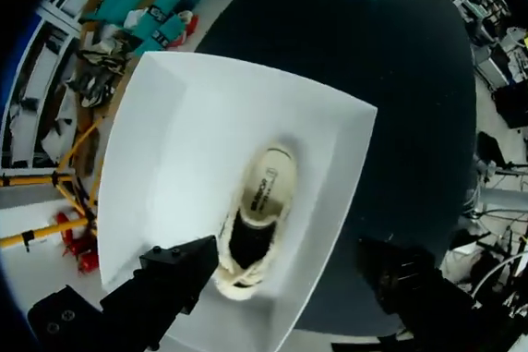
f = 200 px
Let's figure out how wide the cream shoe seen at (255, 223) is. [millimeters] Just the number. 71
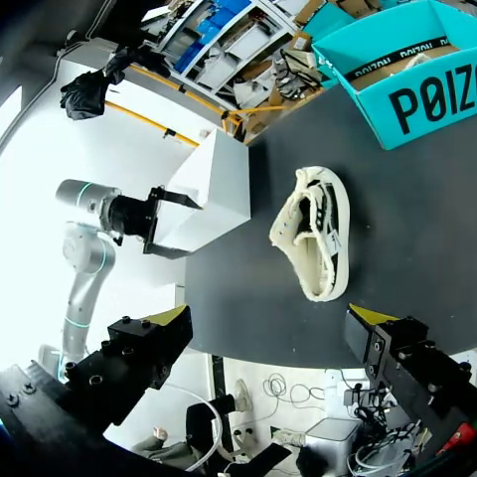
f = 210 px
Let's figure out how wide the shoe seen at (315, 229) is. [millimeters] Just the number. 137
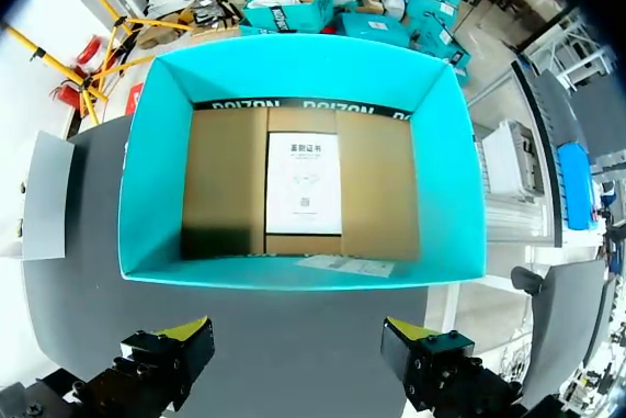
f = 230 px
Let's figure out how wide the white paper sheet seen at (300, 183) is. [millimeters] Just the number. 113
